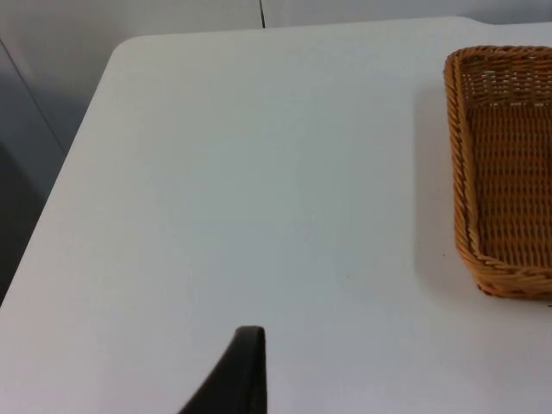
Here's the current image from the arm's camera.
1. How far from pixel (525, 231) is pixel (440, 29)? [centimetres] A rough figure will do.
about 35cm
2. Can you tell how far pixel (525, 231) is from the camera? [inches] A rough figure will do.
about 18in
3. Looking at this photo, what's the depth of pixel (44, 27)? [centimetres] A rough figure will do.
about 77cm
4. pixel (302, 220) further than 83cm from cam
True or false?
false
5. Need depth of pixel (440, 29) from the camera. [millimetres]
about 704mm
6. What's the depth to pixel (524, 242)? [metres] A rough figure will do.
about 0.46m
